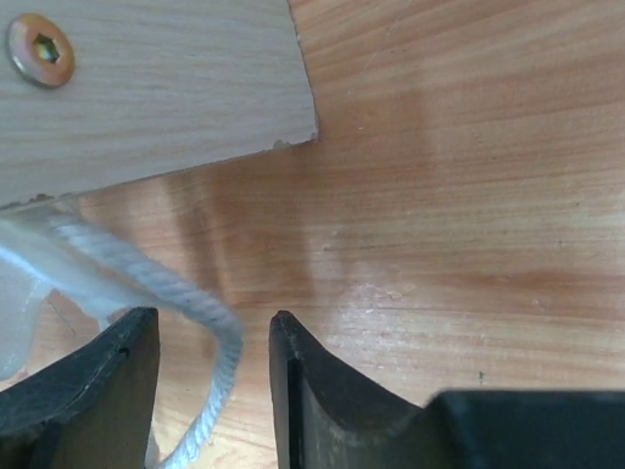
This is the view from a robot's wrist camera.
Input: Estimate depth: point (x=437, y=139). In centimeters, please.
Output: Close to 15.5 cm.
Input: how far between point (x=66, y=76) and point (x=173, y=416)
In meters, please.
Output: Estimated: 0.185 m.
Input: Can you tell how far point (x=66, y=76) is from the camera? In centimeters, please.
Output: I'd estimate 8.3 cm.
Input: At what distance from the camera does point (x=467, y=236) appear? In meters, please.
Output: Depth: 0.158 m.
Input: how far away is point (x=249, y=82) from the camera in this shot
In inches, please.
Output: 5.3 in.
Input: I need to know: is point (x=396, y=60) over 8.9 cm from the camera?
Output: yep
